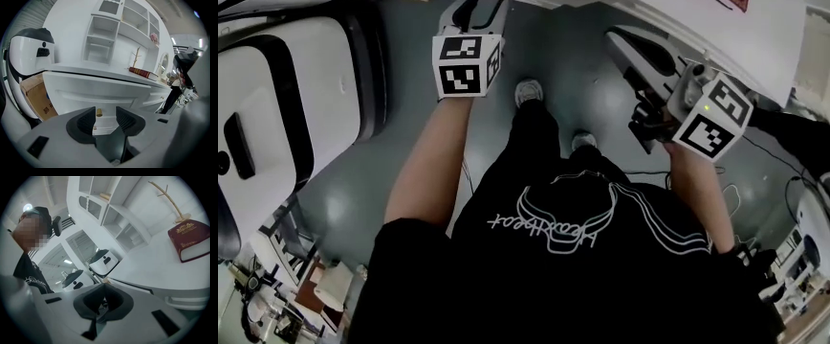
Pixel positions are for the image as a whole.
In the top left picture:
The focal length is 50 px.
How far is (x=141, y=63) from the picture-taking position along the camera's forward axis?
2.418ft

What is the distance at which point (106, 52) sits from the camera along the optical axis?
0.61 m

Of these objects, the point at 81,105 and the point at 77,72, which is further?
the point at 81,105

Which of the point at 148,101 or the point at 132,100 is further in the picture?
the point at 148,101

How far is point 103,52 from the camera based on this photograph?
60.8 cm

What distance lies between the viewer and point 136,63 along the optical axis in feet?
2.40

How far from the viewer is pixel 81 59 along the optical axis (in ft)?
1.30

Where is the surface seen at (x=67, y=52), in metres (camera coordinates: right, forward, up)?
(-0.528, 0.532, 0.440)

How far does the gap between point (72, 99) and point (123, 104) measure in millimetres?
170

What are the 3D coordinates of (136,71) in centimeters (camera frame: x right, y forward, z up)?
(25.1, 36.5, 10.2)

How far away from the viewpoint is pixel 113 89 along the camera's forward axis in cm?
13.2

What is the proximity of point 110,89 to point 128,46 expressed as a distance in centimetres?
82.4

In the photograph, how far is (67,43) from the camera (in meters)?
0.48

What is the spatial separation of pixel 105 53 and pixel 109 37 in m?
0.22

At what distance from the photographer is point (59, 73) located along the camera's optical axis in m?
0.10

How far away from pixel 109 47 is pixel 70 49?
0.54 meters

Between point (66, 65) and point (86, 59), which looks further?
point (86, 59)

